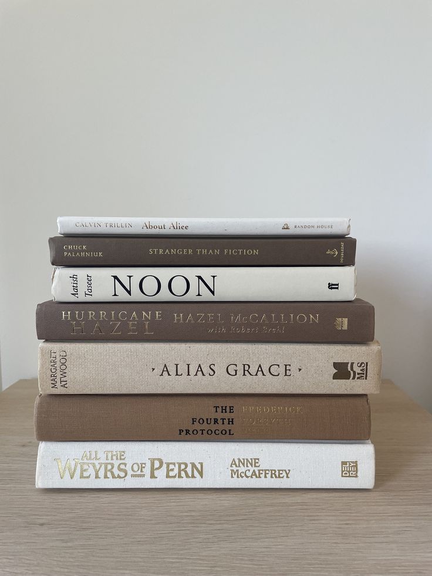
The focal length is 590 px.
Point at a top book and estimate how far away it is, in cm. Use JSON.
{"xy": [202, 225], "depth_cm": 42.6}
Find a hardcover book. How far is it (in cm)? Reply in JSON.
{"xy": [208, 369], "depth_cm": 41.2}
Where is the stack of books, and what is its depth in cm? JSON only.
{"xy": [206, 355], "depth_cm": 41.1}
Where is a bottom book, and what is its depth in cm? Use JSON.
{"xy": [205, 466], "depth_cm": 40.9}
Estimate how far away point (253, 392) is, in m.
0.414
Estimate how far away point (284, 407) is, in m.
0.414
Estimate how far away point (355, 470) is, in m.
0.409
